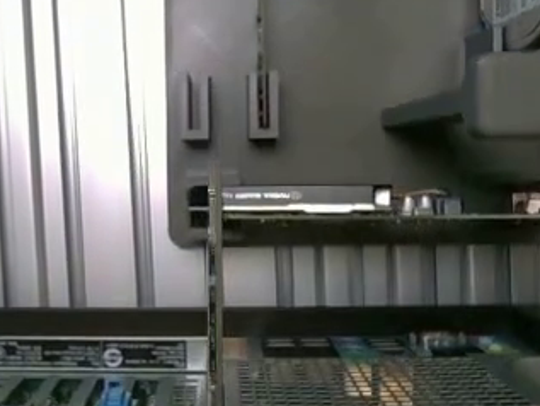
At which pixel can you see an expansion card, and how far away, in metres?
(372,205), 0.300 metres

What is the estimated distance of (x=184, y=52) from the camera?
367 millimetres

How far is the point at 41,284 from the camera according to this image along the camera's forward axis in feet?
1.21

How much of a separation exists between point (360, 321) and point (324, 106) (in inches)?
4.65

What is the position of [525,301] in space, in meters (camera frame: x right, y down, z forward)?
(0.137, 0.053, 0.389)

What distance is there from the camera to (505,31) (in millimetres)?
347

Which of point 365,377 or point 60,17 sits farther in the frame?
point 60,17

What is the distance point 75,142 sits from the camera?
370 mm

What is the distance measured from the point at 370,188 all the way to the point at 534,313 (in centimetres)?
12.9

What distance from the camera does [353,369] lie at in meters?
0.32

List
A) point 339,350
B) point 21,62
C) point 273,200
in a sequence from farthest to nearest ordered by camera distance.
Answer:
1. point 21,62
2. point 339,350
3. point 273,200

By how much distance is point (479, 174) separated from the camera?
38.4cm

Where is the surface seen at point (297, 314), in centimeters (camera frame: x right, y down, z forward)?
(1.4, 6.0, 37.2)

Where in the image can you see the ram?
[213, 301]

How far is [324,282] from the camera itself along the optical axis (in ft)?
1.25

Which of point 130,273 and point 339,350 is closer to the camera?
point 339,350

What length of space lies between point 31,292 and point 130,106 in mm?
120

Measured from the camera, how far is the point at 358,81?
1.238ft

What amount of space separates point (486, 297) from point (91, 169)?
229mm

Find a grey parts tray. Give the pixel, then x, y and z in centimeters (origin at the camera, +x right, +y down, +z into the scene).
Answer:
(338, 60), at (3.6, -7.8, 37.5)
